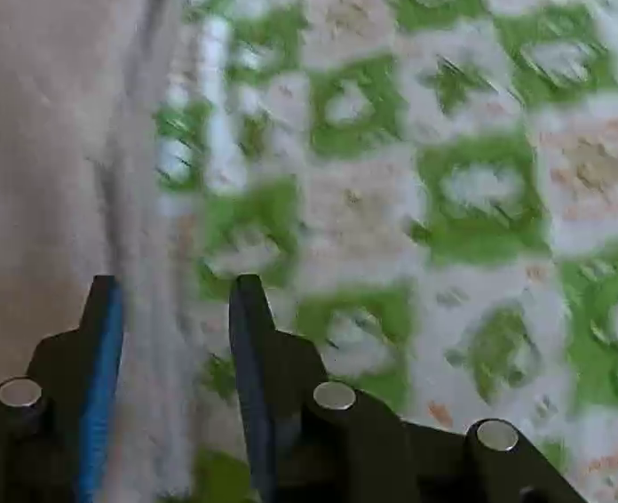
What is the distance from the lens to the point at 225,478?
0.514ft

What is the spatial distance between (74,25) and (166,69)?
0.049 meters

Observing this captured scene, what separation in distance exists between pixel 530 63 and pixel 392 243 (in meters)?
0.081

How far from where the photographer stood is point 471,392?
0.450 feet

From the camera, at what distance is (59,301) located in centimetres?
16.2

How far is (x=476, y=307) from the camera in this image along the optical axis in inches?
5.82

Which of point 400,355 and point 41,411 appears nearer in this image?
point 41,411

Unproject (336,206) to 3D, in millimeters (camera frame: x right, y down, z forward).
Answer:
(9, -15, 183)

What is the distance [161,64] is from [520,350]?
0.190 m

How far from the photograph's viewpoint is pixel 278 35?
233 mm

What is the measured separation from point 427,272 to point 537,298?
34 millimetres

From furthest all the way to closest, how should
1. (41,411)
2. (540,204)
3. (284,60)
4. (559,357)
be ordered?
(284,60), (540,204), (559,357), (41,411)

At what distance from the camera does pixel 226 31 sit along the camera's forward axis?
0.803 feet

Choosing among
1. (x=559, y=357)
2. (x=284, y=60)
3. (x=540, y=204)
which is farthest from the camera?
(x=284, y=60)

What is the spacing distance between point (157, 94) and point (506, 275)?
165 mm

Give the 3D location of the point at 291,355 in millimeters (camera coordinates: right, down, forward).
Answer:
(-3, 18, 96)

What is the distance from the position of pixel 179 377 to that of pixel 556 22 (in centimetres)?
18.0

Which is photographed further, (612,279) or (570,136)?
(570,136)

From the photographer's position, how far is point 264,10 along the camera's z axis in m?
0.243

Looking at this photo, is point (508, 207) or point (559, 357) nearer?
point (559, 357)

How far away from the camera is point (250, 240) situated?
193 mm

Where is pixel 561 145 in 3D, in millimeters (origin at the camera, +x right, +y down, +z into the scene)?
(82, -29, 159)

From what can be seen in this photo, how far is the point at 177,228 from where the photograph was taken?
0.206m
